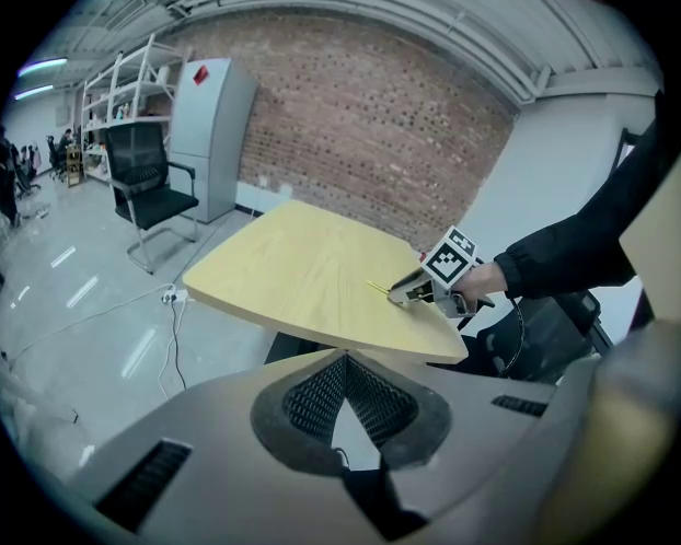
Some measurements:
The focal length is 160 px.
1. Distance of the spot at <456, 147> from the lens?
About 3.9 feet
2. Does the spot at <356, 190> lie farther from the camera than the spot at <207, 252>? (Y/N)
Y
3. Which lies at the greater depth: the spot at <395, 241> or the spot at <453, 175>?
The spot at <453, 175>
